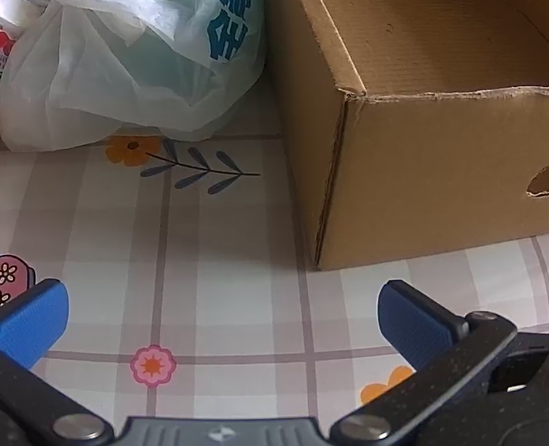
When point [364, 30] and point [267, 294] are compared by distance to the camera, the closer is point [267, 294].
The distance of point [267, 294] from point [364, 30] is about 25.5 centimeters.
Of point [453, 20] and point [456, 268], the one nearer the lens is point [456, 268].
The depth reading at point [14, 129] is 27.4 centimeters.
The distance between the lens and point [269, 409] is 21.2 centimeters.
